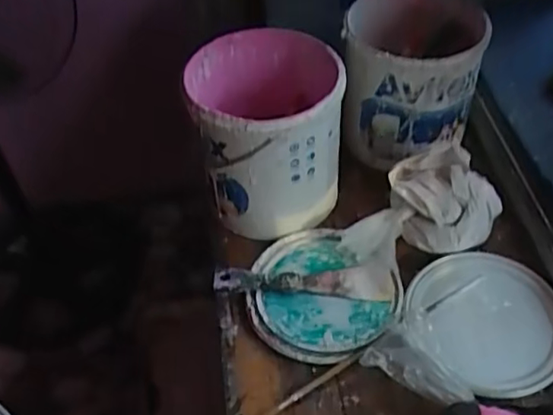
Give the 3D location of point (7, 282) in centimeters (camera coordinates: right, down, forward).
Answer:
(-75.2, 21.0, 170.3)

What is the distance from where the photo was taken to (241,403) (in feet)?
2.034

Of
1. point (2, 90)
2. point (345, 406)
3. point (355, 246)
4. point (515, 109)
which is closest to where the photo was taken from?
point (345, 406)

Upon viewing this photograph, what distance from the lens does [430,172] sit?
2.383ft

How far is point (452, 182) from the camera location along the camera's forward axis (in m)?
0.712

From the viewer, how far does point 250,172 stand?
2.233 ft

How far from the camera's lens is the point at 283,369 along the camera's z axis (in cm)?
64.3

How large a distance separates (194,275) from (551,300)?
1.098m

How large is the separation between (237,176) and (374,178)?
0.823 feet

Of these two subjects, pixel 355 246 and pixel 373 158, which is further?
pixel 373 158

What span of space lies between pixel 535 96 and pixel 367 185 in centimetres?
31.0

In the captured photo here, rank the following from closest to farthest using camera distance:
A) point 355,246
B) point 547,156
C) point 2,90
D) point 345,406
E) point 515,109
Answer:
point 345,406
point 355,246
point 547,156
point 515,109
point 2,90

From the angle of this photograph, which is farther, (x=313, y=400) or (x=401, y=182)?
(x=401, y=182)

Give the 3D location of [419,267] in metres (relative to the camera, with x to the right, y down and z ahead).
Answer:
(0.177, 0.075, 0.731)

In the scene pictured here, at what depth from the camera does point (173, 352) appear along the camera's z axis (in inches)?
55.30

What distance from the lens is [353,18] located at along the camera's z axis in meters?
0.844

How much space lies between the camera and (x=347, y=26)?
0.846 meters

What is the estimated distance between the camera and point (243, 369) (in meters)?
0.647

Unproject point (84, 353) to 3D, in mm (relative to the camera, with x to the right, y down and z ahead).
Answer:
(-487, 373, 1537)

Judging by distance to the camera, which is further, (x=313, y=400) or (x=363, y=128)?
(x=363, y=128)

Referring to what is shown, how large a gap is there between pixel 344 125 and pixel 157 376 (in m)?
0.863

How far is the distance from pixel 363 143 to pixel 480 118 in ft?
0.573

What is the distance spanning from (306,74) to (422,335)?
34.9 cm
